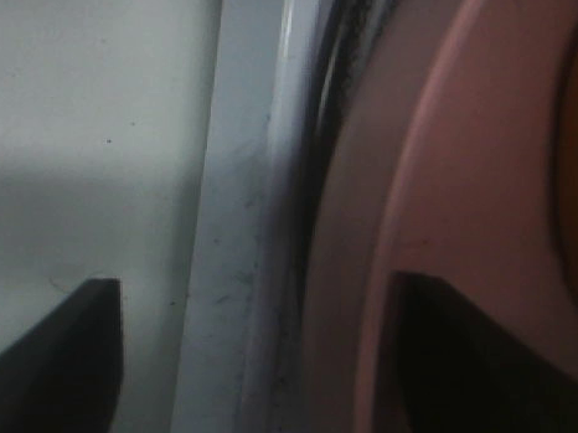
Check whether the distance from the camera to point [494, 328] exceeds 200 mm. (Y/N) N
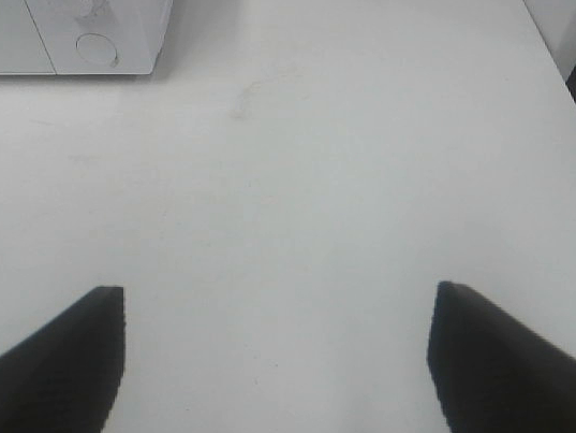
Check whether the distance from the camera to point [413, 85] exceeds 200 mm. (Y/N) Y
